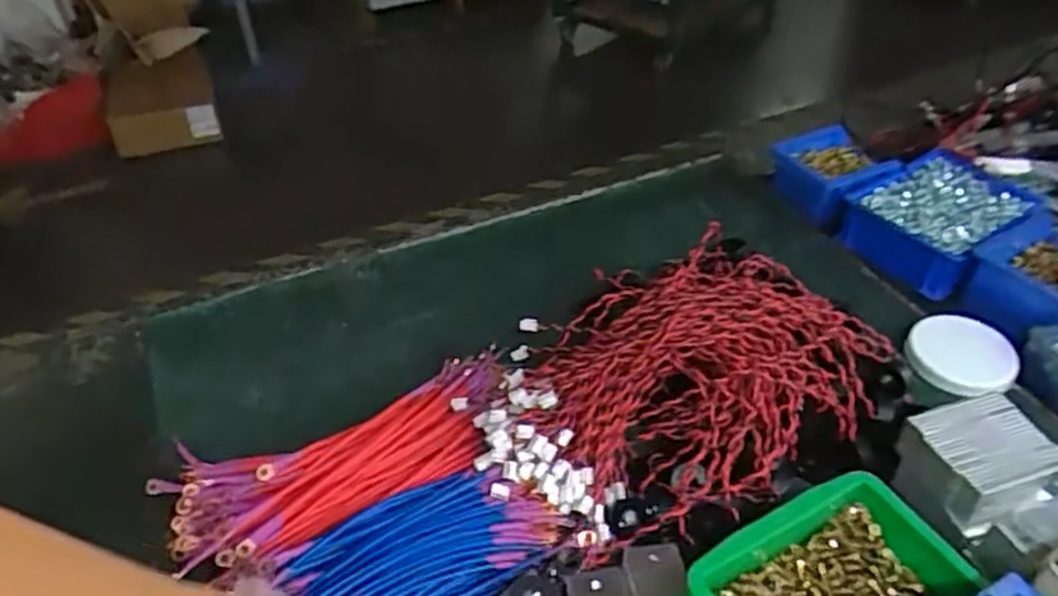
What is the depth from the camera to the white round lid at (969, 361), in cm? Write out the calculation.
Opposite edges: (906, 337), (1018, 374)
Physical size parallel to the image plane: about 12.3 cm
Size in pixels = sqrt((1018 - 906)^2 + (374 - 337)^2) = 118 px
Focal length: about 760 px
Depth = focal length * physical size / size in pixels = 760 * 12.3 / 118 = 79.2 cm
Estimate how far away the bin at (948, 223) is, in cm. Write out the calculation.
Opposite edges: (839, 237), (1040, 201)
Physical size parallel to the image plane: about 25.5 cm
Size in pixels = sqrt((1040 - 839)^2 + (237 - 201)^2) = 204 px
Depth = focal length * physical size / size in pixels = 760 * 25.5 / 204 = 95.0 cm
